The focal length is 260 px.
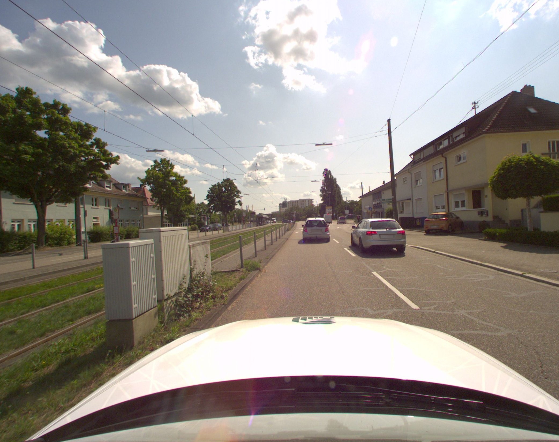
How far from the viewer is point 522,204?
15.9 metres

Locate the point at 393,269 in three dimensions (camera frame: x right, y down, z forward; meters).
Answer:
(3.27, 1.37, 7.06)

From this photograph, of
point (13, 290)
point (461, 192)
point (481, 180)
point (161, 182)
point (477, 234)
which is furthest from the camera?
point (161, 182)

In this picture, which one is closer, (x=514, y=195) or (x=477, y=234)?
(x=514, y=195)

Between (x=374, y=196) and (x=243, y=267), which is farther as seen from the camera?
(x=374, y=196)

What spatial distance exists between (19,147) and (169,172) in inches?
926

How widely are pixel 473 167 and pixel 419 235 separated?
6559mm

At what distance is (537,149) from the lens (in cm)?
1578

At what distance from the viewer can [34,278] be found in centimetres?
912

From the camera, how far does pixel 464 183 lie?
18773 millimetres

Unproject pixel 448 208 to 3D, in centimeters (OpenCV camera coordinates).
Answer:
(1490, -107, 2123)

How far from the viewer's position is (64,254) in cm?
1879

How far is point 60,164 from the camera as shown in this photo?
71.6ft

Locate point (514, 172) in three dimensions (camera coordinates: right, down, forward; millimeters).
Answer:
(10236, -2077, 10113)

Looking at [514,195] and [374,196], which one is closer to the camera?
[514,195]

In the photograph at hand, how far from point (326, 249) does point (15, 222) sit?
30.5 m

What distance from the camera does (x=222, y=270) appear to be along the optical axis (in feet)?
25.2

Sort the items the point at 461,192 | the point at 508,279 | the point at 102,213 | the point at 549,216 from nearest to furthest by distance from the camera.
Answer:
1. the point at 508,279
2. the point at 549,216
3. the point at 461,192
4. the point at 102,213

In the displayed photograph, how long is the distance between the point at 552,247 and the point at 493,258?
3.32 metres

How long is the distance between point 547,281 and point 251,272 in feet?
22.4

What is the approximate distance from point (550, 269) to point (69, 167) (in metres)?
28.5

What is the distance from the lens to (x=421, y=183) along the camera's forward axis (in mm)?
27593

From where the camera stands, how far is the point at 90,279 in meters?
8.32
